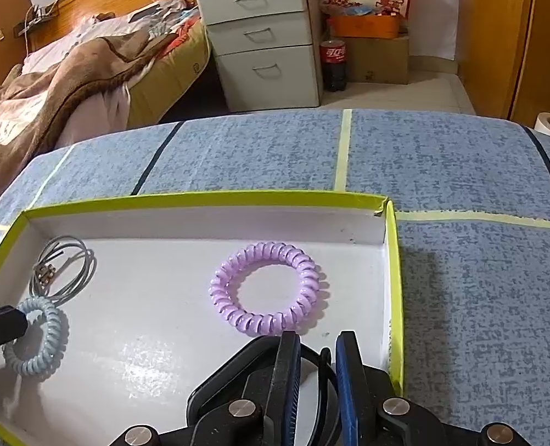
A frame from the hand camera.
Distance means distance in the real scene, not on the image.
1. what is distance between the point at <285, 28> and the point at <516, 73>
Looks like 76.5 cm.
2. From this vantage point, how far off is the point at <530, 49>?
It's about 57.7 cm away.
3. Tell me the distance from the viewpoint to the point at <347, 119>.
The camera is 25.3 cm from the point at <347, 119>.
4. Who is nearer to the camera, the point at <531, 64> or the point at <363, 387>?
The point at <363, 387> is closer to the camera.
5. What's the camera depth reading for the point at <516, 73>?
Looks like 65.7 cm.
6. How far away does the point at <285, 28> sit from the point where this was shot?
105.6 cm or so.
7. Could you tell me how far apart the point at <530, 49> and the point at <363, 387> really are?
Straight line: 92.0 cm.
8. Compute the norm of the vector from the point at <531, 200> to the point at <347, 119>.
Straight line: 14.9 cm.
